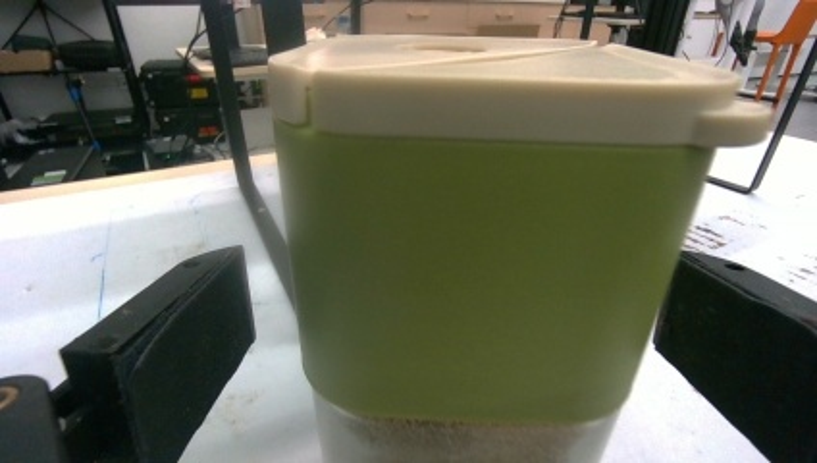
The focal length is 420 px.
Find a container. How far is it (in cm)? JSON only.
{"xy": [494, 159], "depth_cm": 4.7}
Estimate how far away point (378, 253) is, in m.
0.05
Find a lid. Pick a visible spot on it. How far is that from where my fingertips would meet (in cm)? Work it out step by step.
Where the fingertips would meet: pixel (444, 260), depth ≈ 11.4 cm
Lid: pixel (390, 85), depth ≈ 3.9 cm
Forward = object depth − fingertip depth = 3.9 − 11.4 = -7.5 cm
Right of the fingertips ≈ -1.1 cm
Down from the fingertips ≈ -2.1 cm
Distance = √(forward² + right² + down²) = √((-7.5)² + (-1.1)² + (-2.1)²) = 7.9 cm
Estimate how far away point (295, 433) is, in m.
0.15
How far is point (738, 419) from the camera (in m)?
0.07
